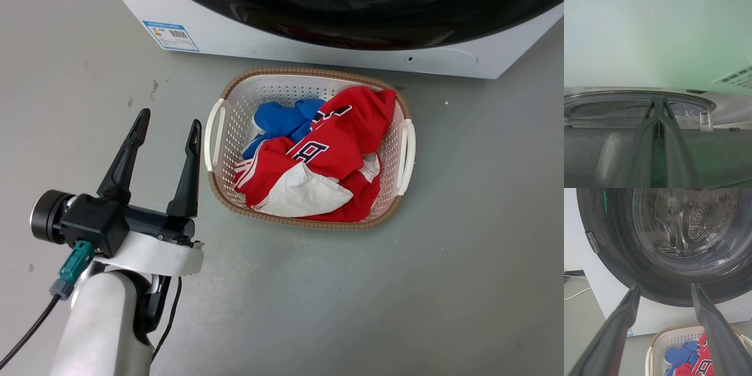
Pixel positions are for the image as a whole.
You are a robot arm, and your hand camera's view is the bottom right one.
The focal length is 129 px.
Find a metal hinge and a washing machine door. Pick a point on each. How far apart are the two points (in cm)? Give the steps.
Metal hinge: at (593, 241), depth ≈ 26.2 cm
Washing machine door: at (620, 253), depth ≈ 30.0 cm
Offset in the image plane ≈ 4.6 cm
Depth offset = 30.0 − 26.2 = 3.8 cm
Straight-line distance = √(offset in the image plane² + depth offset²) = √(4.6² + 3.8²) = 6.0 cm
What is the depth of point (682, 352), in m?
0.428
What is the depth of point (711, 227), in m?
0.366
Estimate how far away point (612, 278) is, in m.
0.361
